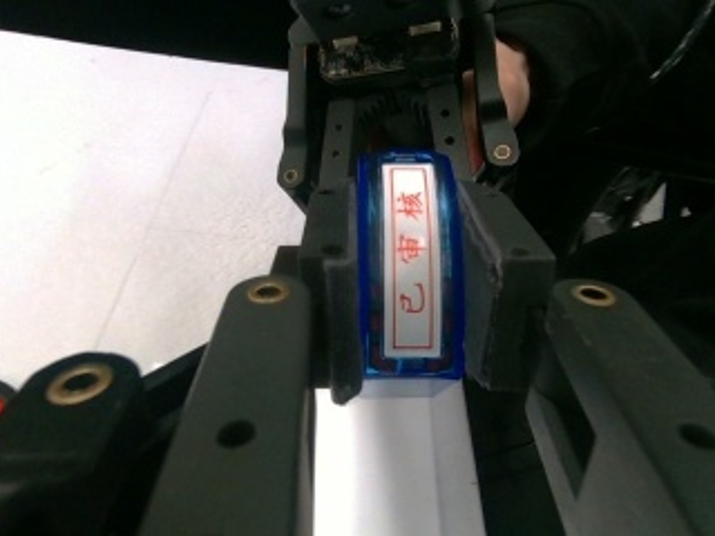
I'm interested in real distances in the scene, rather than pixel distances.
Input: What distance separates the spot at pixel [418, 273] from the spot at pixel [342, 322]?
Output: I'd say 2.2 cm.
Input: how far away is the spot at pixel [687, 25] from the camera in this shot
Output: That's 29.7 cm.
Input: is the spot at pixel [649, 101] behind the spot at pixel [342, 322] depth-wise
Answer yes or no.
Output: Yes.
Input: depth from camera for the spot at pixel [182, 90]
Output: The depth is 44.4 cm.
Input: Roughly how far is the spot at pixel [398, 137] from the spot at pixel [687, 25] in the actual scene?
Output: That's roughly 24.5 cm.
